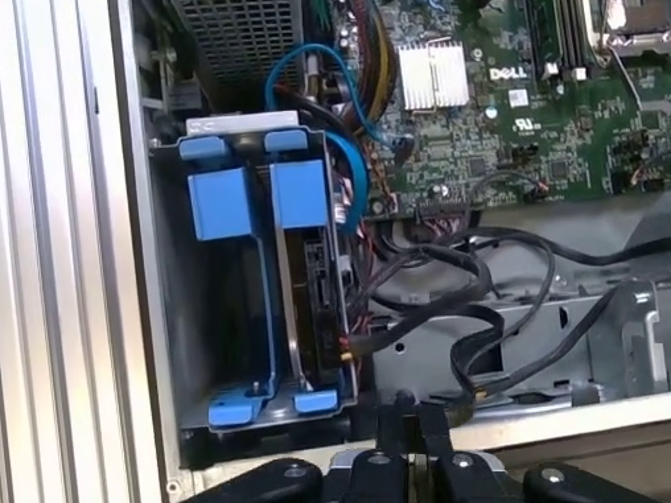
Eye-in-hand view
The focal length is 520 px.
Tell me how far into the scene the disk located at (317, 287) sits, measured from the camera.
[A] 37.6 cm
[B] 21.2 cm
B
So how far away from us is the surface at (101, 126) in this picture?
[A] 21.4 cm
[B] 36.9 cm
B
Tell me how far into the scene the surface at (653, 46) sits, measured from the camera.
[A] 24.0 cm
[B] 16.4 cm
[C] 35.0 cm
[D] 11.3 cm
C
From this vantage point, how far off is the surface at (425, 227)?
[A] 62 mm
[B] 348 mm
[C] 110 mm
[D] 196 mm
B
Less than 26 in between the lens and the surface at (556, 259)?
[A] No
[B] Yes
B
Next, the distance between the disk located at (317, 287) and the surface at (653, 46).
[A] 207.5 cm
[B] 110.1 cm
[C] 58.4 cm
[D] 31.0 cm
D
